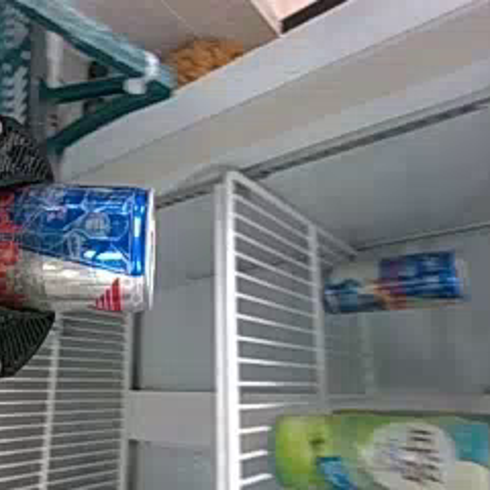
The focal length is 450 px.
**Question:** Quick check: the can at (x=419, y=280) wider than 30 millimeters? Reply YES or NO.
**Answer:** YES

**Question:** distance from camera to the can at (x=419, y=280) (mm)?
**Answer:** Around 414 millimeters

